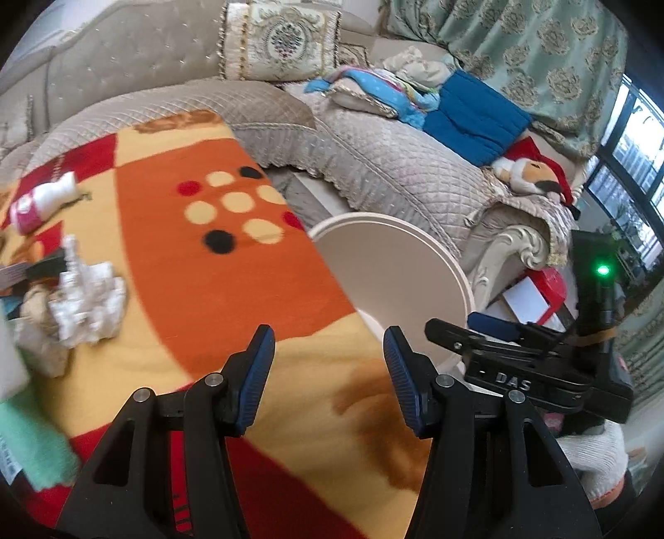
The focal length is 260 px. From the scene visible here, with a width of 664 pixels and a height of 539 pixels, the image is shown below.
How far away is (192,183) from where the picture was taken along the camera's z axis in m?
0.25

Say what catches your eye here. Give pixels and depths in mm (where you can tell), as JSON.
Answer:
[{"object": "quilted beige sofa", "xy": [394, 166], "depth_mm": 756}, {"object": "pink-capped white bottle", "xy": [42, 201]}, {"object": "orange blanket", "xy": [216, 282], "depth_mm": 185}]

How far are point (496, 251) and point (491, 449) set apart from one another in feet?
2.15

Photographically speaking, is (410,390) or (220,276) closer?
(410,390)

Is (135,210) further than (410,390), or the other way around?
(135,210)

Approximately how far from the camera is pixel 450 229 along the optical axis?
2.099ft

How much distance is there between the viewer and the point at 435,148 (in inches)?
29.98

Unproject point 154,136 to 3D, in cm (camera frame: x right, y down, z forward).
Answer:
(-29.2, -22.5, 31.0)

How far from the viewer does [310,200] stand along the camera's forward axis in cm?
108.4

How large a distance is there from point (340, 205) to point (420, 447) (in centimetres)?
101.6

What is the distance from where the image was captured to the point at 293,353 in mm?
162

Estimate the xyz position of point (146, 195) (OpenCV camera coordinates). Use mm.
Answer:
(-206, -86, 227)

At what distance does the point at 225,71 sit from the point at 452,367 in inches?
60.21

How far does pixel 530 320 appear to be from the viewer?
2.245 feet

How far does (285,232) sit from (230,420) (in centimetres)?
18.9

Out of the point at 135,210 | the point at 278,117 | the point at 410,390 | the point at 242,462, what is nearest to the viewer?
the point at 410,390

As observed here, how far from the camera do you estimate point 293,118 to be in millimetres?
957

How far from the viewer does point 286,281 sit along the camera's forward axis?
0.20 m
